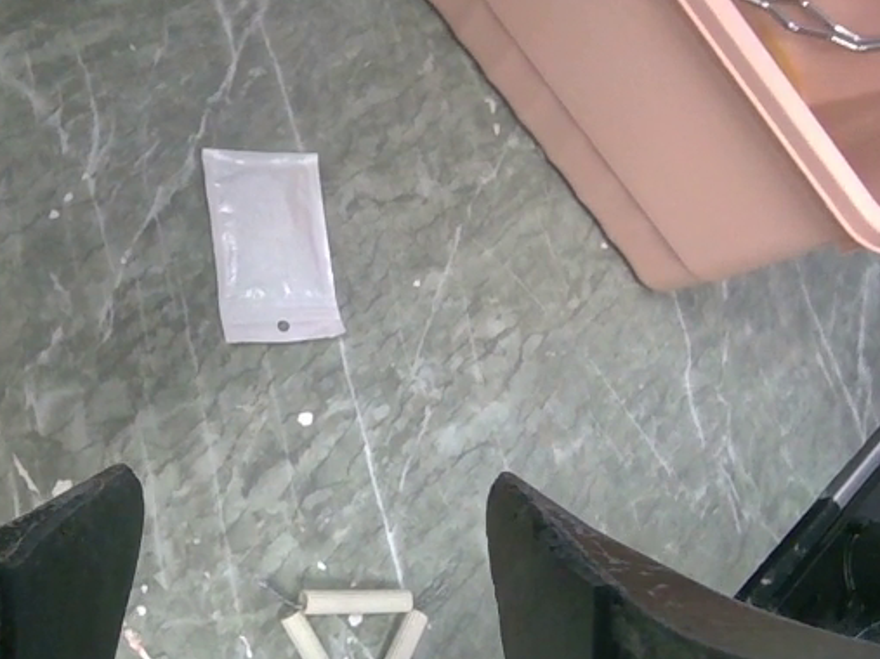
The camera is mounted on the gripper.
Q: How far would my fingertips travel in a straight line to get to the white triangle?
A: about 19 centimeters
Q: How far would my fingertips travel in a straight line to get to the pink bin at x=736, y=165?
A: about 30 centimeters
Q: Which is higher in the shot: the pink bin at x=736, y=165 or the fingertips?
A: the pink bin at x=736, y=165
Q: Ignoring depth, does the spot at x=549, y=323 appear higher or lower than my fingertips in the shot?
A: higher
